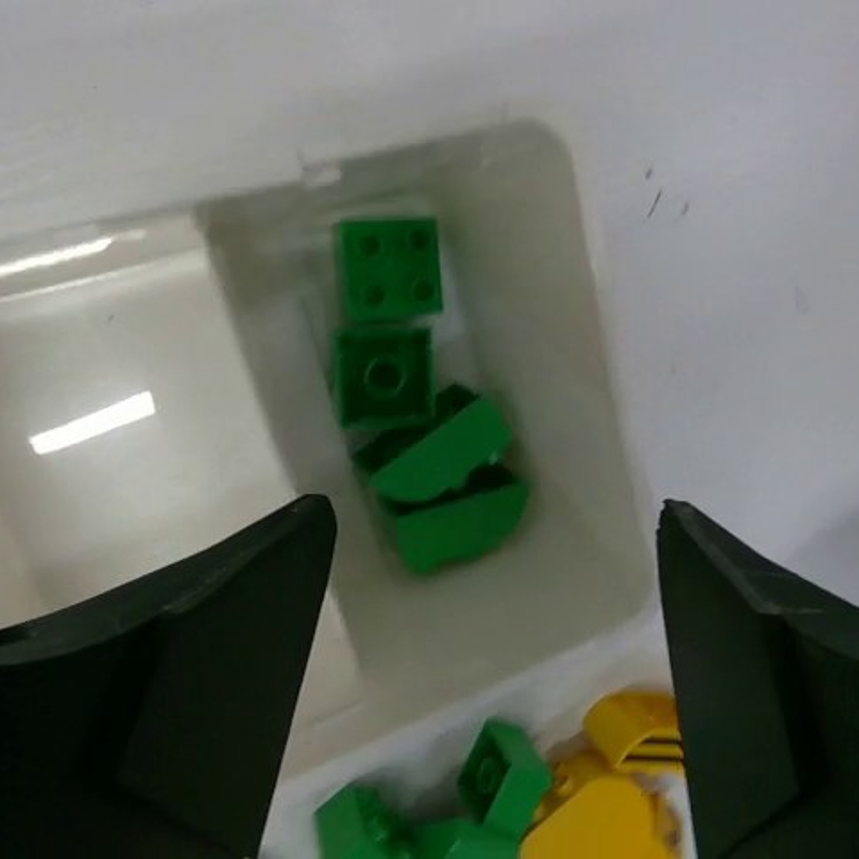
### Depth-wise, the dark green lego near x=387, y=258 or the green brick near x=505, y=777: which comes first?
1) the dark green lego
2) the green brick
1) the dark green lego

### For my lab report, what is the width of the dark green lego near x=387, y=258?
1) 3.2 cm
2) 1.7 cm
1) 3.2 cm

